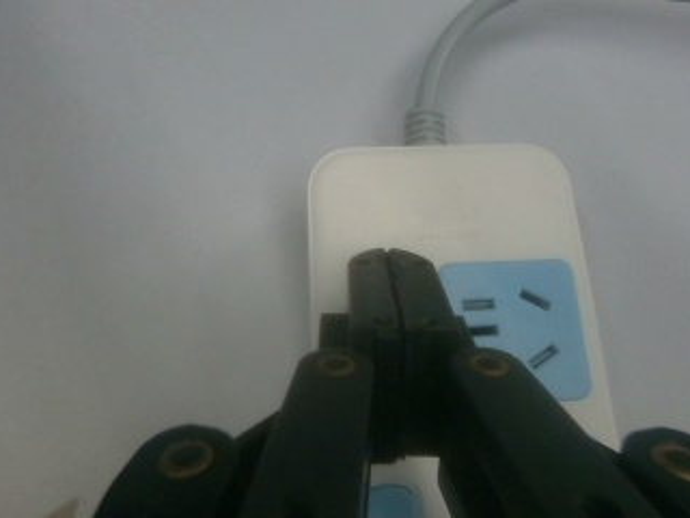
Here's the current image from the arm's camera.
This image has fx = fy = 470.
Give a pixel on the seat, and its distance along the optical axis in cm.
not in frame

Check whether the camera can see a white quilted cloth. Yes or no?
no

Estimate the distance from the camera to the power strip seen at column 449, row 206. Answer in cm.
12.1 centimetres

